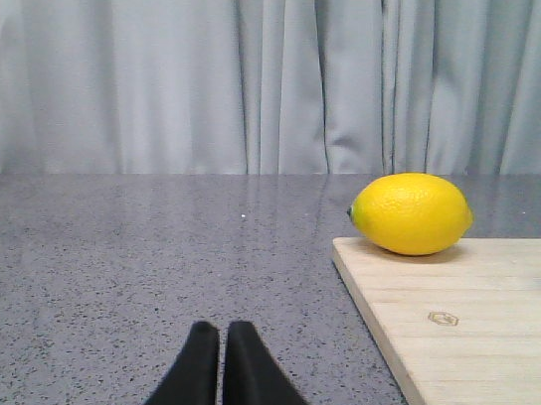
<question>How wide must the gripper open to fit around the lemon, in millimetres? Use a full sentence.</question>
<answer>To fit around the lemon, the fingers should spread 64mm.</answer>
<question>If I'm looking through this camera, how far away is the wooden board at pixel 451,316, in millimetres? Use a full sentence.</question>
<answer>In camera coordinates, the wooden board at pixel 451,316 has a depth of 304mm.</answer>
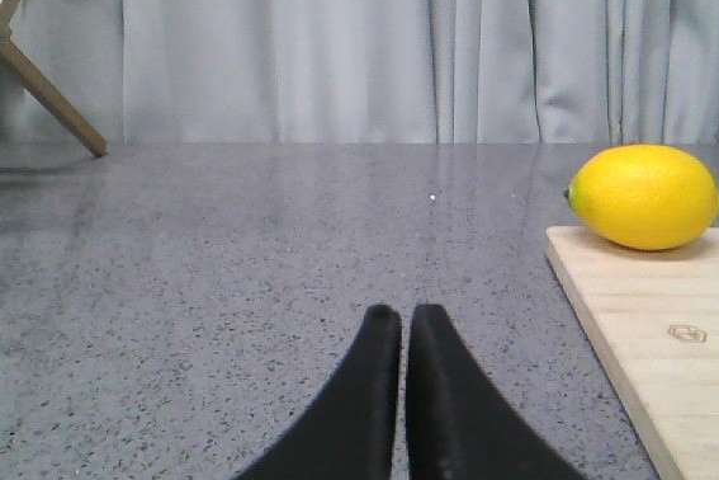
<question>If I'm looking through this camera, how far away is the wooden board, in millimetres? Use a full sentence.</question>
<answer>In camera coordinates, the wooden board has a depth of 308mm.</answer>
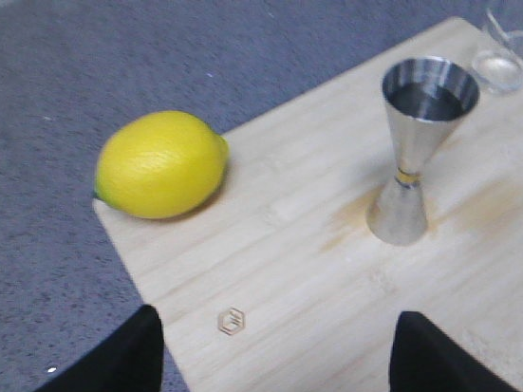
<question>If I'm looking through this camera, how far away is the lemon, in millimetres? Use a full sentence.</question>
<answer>In camera coordinates, the lemon has a depth of 288mm.</answer>
